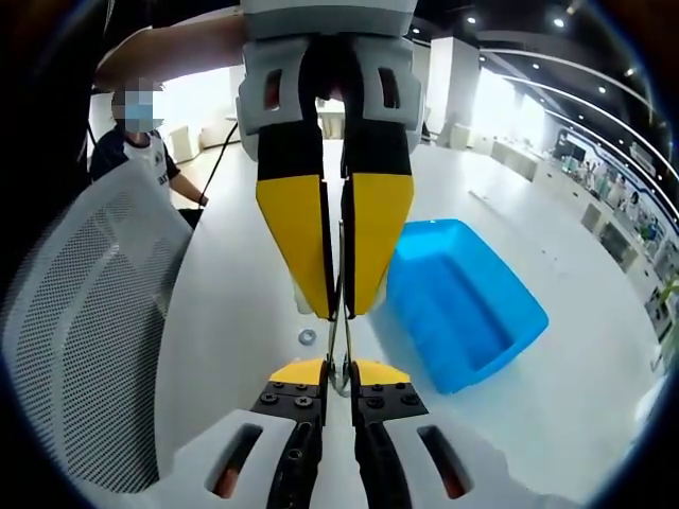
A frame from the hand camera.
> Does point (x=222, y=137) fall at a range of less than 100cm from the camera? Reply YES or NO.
NO
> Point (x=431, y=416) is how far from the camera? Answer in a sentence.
The distance between the lens and point (x=431, y=416) is 0.056m.
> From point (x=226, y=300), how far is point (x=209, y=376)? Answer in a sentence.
The vector from point (x=226, y=300) to point (x=209, y=376) has a length of 0.083m.
